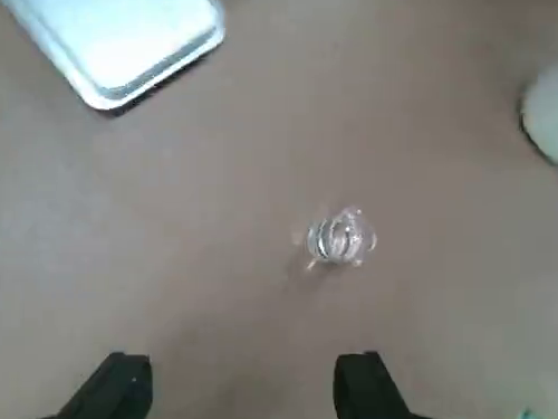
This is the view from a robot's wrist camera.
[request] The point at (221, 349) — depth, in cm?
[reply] The depth is 40 cm.
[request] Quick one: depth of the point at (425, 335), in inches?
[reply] 19 in from the camera.
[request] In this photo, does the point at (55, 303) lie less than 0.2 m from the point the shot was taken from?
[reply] Nope
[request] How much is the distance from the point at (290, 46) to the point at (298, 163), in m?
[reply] approx 0.13 m
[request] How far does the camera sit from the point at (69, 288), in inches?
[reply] Close to 14 in.
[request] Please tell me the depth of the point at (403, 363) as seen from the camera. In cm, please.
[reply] The point at (403, 363) sits about 48 cm away.
